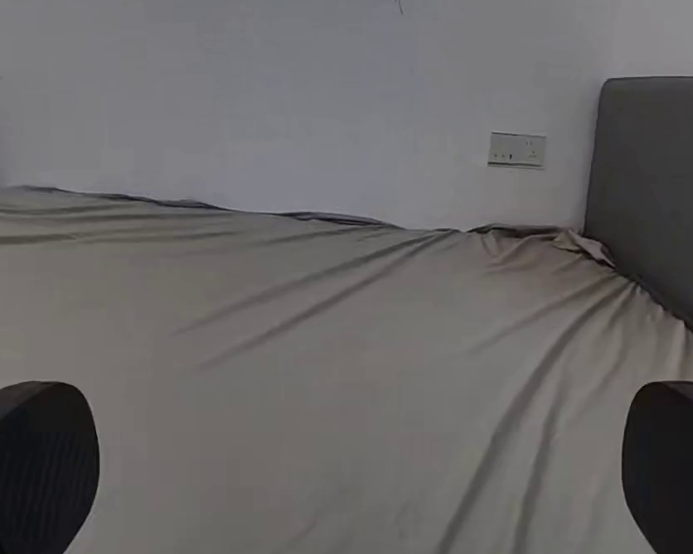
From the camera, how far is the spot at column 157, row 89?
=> approximately 1274 millimetres
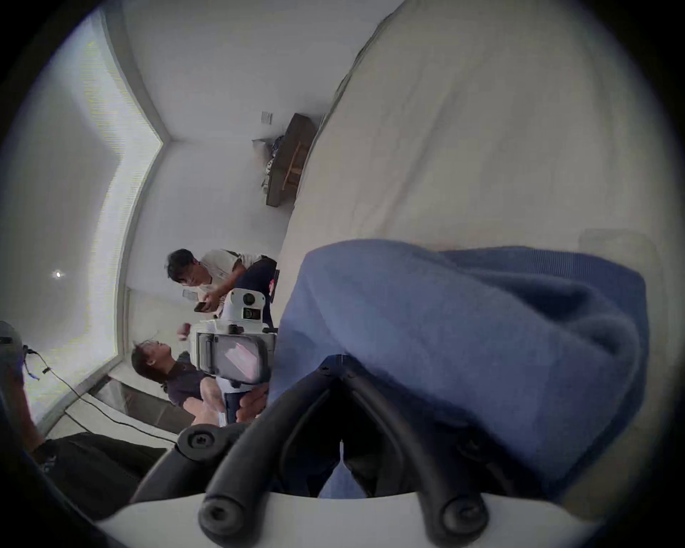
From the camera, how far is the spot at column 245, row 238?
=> approximately 2107 millimetres
